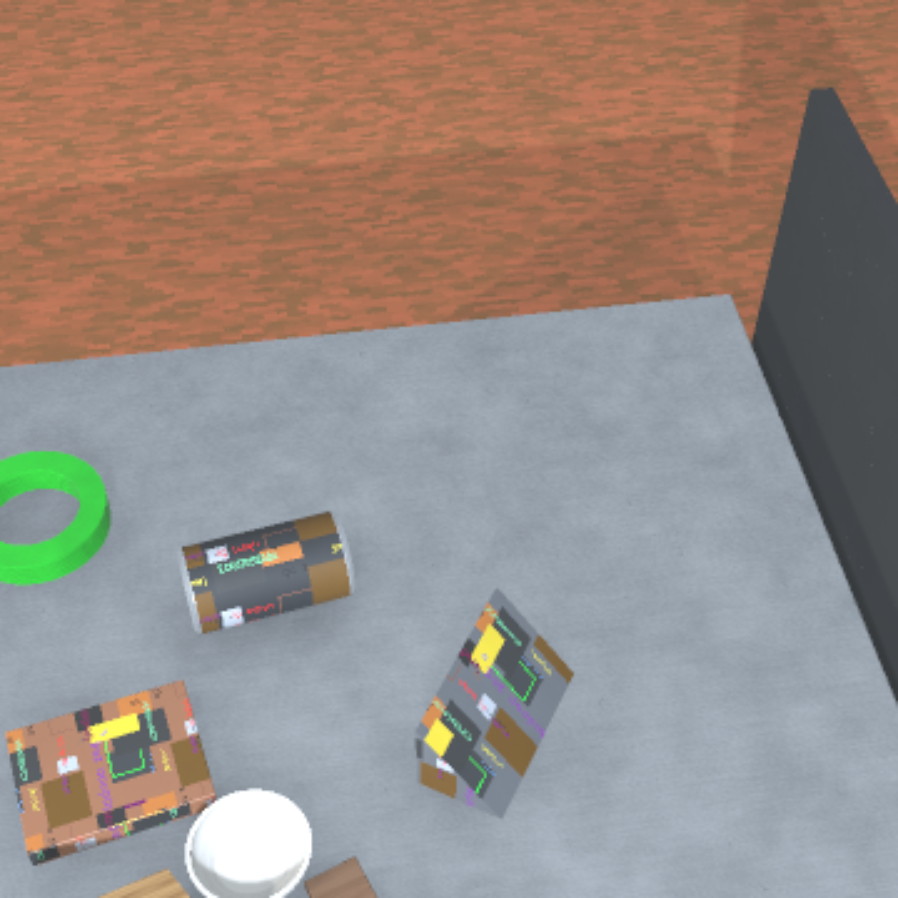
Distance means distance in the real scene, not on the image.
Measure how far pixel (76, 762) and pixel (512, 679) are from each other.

~30.6 centimetres

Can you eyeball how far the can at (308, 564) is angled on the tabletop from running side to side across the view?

~18 degrees

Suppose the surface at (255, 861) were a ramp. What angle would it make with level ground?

~0 degrees

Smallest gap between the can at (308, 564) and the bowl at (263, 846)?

~13.2 centimetres

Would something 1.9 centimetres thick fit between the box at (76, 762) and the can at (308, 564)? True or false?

True

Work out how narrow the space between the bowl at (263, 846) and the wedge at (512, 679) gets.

~8.2 centimetres

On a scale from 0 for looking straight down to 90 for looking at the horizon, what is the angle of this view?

~41 degrees

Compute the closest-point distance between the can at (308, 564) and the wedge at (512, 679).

~10.7 centimetres

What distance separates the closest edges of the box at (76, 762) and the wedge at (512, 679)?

~13.7 centimetres

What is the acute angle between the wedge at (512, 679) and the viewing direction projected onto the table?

~25 degrees

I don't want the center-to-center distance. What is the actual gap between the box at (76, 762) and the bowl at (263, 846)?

~0.6 centimetres

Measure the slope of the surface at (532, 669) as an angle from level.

~47 degrees

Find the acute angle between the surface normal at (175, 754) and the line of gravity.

~0 degrees

